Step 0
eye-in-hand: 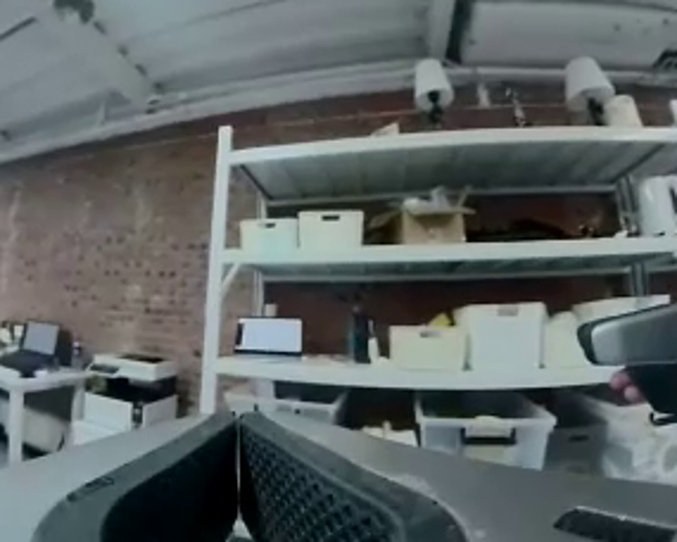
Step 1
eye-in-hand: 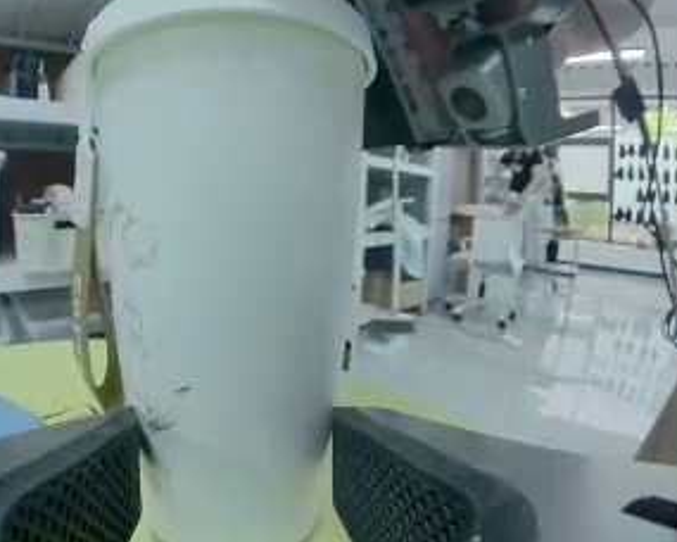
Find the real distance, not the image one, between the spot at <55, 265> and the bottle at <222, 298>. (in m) About 0.85 meters
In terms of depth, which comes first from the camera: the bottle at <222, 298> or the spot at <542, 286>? The bottle at <222, 298>
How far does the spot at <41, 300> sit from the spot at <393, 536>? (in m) About 1.09 meters
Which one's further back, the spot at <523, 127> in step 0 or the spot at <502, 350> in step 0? The spot at <523, 127> in step 0
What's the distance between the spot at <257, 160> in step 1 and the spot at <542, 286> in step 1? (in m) About 3.89 meters
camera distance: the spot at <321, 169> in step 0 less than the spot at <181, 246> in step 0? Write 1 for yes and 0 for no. 1
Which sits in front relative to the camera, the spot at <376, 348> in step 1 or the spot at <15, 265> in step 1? The spot at <15, 265> in step 1
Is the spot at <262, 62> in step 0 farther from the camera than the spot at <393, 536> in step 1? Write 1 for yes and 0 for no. 1
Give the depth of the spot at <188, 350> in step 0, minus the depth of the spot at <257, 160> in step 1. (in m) 1.94 meters
